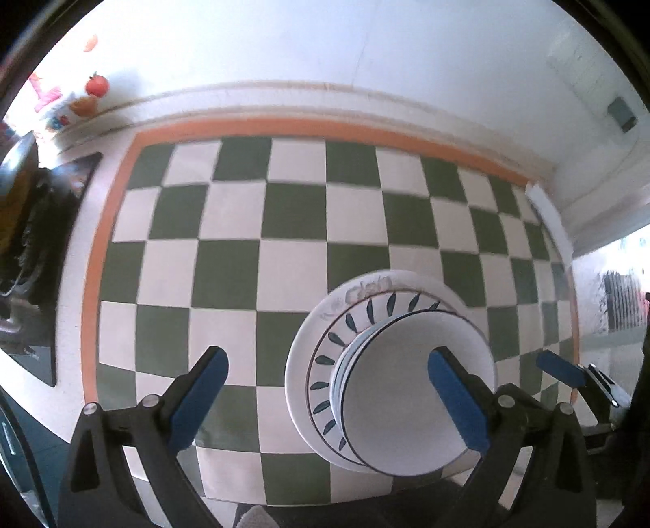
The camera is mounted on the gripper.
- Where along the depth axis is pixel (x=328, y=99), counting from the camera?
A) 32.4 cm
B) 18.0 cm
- A
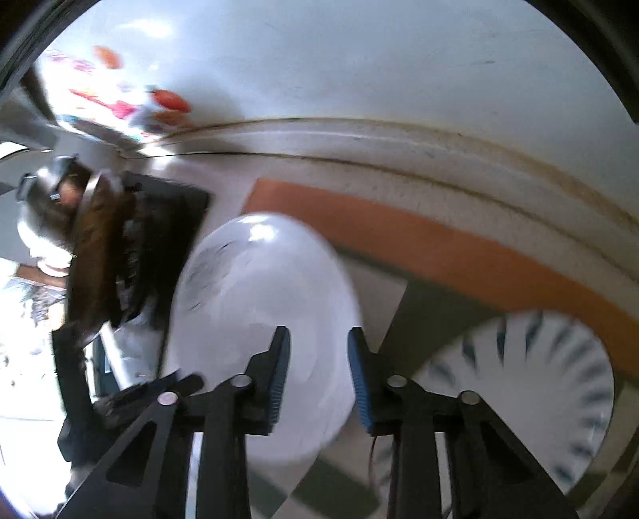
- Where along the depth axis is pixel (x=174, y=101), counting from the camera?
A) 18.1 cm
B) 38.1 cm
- A
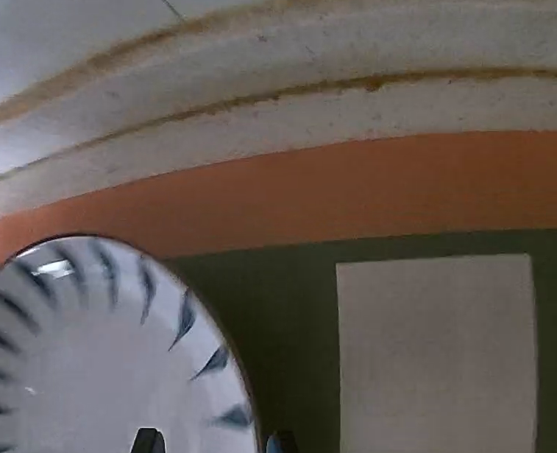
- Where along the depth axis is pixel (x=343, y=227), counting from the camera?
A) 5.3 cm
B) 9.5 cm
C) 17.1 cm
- C
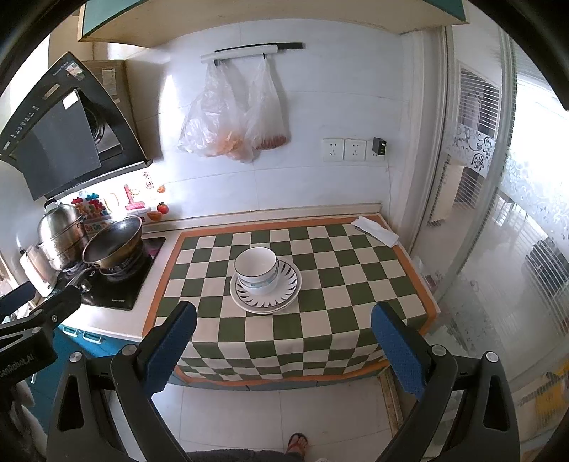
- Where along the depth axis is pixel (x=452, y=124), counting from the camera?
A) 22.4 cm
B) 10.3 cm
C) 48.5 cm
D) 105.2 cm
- C
